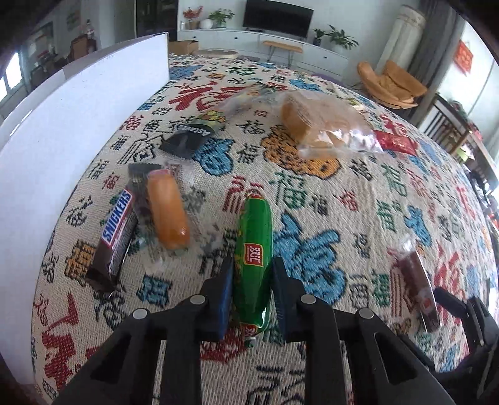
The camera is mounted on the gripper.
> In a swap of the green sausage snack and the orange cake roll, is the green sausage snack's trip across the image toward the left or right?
left
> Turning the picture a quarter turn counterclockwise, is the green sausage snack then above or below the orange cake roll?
above
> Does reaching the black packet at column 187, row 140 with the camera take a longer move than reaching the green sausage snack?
yes
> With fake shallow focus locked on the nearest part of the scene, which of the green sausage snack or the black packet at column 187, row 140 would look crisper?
the green sausage snack
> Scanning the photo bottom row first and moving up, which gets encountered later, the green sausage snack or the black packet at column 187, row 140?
the black packet
